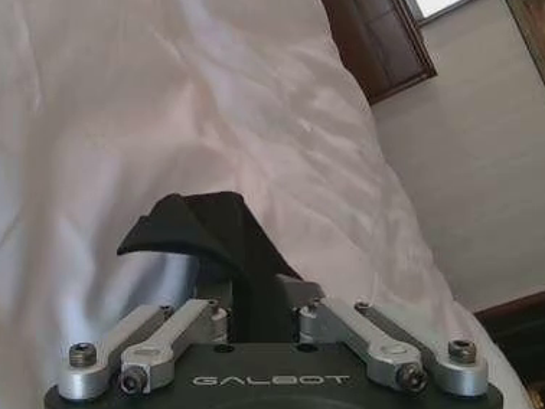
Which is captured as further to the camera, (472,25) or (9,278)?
(472,25)

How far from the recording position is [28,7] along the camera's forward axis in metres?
0.234

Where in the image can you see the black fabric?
(199, 229)

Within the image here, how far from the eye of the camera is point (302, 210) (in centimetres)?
60.2

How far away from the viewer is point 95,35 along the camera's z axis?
0.971 feet

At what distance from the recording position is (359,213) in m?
0.849

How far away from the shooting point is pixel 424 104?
3472 millimetres

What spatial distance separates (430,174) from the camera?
360.0cm

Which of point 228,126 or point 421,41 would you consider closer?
point 228,126

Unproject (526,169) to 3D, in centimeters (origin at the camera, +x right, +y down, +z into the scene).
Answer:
(150.2, -21.6, 349.0)

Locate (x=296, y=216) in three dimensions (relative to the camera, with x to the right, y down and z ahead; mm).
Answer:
(23, 11, 581)

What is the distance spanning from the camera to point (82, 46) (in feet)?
0.919

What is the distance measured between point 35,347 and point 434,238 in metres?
3.682

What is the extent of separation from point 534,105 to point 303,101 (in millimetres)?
2949

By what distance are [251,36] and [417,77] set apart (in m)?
2.427

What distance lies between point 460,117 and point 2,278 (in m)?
3.520

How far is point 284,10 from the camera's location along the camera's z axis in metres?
0.953

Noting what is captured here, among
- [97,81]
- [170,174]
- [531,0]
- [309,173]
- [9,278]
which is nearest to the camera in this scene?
[9,278]
